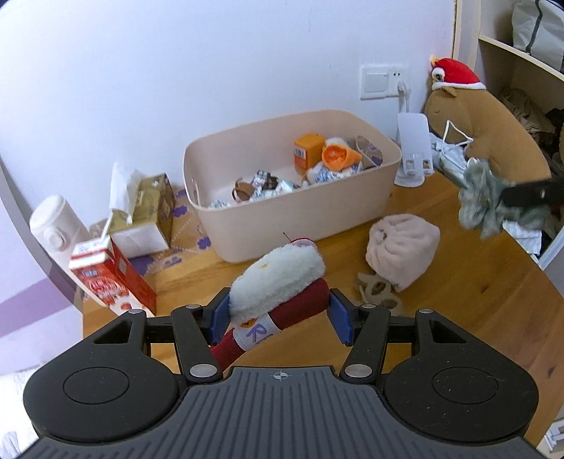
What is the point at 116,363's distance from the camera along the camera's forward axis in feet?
0.184

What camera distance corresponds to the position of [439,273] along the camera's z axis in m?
0.322

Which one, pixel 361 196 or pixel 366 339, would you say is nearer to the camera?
pixel 366 339

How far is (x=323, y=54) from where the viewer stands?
1.490ft

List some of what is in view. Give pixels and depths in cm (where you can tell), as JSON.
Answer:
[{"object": "white phone stand", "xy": [412, 151], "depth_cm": 39.7}, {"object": "wooden table", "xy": [475, 300], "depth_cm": 27.4}, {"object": "shelf", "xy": [521, 71]}, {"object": "white bottle", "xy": [56, 222]}, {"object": "red milk carton", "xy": [112, 278]}, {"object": "beige bin", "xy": [300, 208], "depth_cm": 31.2}]

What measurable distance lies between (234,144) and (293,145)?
0.347 feet

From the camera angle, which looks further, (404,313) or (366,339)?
(404,313)

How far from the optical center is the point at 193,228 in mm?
431

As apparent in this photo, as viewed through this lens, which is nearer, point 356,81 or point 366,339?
point 366,339

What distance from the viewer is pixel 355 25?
43.4cm

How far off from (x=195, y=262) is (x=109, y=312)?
0.551 feet

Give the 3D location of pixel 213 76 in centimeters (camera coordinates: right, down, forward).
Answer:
(-12.7, -28.6, 38.9)

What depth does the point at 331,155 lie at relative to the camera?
38.9 centimetres

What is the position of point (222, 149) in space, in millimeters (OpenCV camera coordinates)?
(-104, -147, 411)

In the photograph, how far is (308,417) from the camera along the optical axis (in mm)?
46

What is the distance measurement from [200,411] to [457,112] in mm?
678

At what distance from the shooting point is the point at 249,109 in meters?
0.459

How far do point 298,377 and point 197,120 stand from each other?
46.5 centimetres
